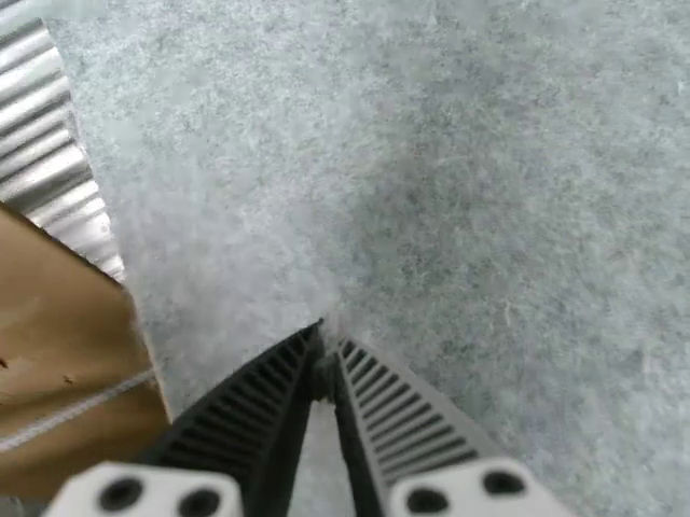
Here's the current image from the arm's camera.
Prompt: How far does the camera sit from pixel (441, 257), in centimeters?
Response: about 21.8cm

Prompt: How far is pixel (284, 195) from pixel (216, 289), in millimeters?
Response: about 58mm

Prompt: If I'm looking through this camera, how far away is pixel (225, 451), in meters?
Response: about 0.087m

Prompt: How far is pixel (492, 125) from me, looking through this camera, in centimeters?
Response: about 23.6cm

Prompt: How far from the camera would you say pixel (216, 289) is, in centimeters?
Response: about 23.5cm

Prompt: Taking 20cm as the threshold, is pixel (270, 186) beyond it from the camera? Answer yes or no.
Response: yes

